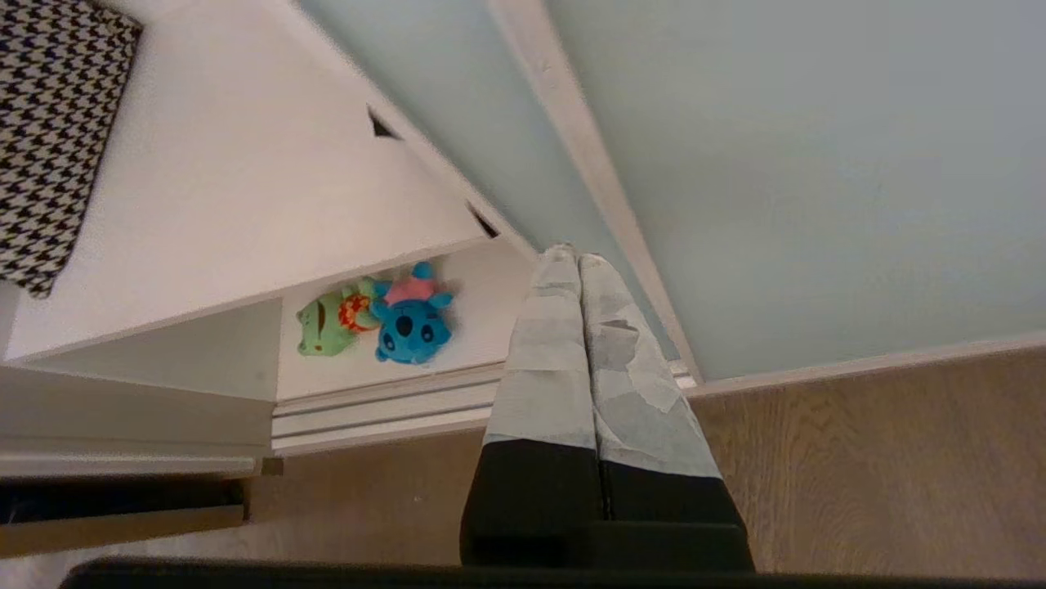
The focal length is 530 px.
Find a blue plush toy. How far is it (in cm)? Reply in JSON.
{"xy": [409, 303], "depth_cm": 95.0}
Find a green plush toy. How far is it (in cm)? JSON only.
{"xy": [336, 317], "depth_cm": 100.9}
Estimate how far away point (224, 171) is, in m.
0.616
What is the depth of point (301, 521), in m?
1.084
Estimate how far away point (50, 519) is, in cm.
86.2
